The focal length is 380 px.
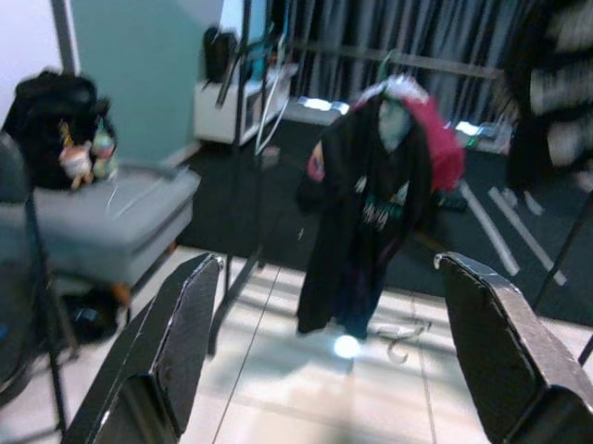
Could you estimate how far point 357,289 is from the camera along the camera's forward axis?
1.048 meters

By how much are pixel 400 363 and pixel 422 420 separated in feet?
0.658

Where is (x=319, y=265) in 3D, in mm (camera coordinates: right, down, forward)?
(54, 119, 1003)

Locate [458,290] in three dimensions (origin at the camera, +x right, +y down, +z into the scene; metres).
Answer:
(0.042, 0.018, 0.098)

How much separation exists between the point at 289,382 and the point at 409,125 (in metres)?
0.783

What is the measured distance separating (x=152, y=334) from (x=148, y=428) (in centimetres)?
1.7

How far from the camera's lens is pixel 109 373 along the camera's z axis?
0.226ft

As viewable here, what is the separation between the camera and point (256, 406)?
1013 mm

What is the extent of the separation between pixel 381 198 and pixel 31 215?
0.766 meters

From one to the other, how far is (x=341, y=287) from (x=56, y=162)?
3.019 feet

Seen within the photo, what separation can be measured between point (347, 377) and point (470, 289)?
114.9 centimetres

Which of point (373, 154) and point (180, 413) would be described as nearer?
point (180, 413)

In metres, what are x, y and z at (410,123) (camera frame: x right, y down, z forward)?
(0.275, -0.241, 0.925)

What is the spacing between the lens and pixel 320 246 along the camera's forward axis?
38.92 inches

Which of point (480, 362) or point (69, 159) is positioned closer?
point (480, 362)

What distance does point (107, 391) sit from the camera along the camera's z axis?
0.214ft

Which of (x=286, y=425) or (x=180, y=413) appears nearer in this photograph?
(x=180, y=413)

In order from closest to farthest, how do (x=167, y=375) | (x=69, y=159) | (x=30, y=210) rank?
1. (x=167, y=375)
2. (x=30, y=210)
3. (x=69, y=159)

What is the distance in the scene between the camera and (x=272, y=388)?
1064 mm

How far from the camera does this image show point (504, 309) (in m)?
0.080

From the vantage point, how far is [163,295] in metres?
0.086

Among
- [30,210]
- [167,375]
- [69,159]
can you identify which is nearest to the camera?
[167,375]

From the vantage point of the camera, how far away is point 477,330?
88mm
